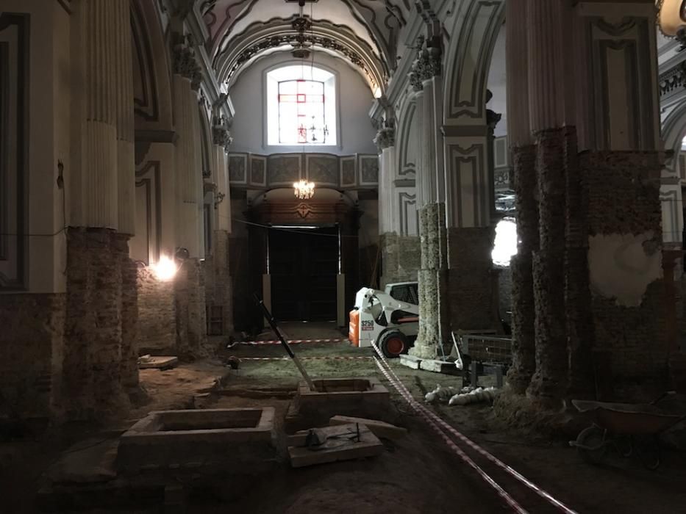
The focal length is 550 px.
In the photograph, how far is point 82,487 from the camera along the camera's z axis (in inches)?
183

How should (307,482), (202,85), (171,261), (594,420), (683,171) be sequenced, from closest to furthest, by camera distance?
(307,482), (594,420), (171,261), (202,85), (683,171)

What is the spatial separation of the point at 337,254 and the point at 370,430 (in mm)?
15745

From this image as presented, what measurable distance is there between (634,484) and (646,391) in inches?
67.2

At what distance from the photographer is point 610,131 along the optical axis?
22.0ft

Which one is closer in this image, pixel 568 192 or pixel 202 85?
pixel 568 192

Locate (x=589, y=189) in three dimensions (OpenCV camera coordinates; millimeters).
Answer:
(2952, -806, 6609)

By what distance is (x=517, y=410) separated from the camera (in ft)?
22.5

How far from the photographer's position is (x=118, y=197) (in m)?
7.50

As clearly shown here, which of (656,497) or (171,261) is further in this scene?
(171,261)

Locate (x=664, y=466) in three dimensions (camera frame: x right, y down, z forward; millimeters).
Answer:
(3200, 2090, 5492)

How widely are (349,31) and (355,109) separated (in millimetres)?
3353

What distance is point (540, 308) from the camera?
22.4 ft

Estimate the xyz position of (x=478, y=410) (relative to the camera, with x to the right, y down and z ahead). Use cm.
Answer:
(193, 219, 788)

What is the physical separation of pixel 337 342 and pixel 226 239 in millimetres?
5218

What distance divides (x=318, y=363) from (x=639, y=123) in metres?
8.11

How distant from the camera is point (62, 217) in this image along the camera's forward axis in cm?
627

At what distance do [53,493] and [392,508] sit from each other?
285 cm

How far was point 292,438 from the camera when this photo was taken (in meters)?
5.28

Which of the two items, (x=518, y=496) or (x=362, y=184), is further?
(x=362, y=184)

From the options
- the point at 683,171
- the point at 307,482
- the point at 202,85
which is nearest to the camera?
the point at 307,482

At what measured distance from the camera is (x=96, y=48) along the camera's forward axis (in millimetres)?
6781

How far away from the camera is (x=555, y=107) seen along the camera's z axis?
677 centimetres
